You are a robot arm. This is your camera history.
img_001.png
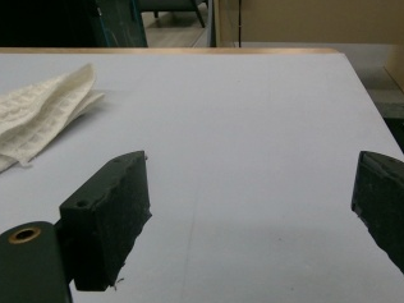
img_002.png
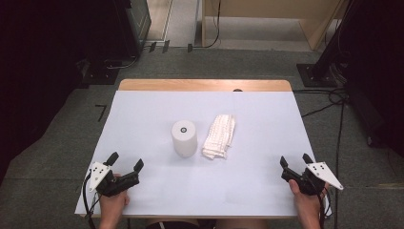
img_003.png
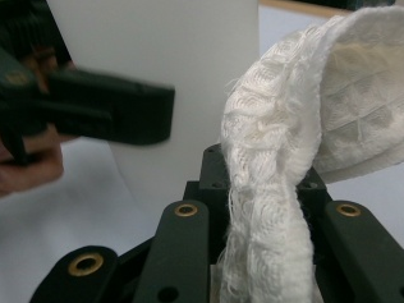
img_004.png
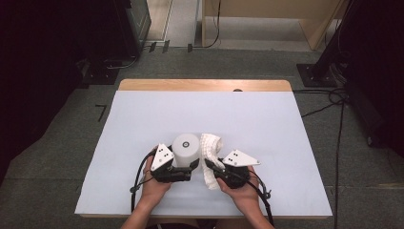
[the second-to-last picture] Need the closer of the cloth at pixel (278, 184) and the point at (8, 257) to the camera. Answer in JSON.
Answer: {"answer": "cloth at pixel (278, 184)"}
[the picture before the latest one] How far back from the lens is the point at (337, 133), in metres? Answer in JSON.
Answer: {"answer_m": 0.116}
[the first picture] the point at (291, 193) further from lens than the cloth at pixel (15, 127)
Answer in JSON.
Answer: {"answer": false}
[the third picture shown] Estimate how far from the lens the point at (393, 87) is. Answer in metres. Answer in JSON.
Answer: {"answer_m": 0.099}
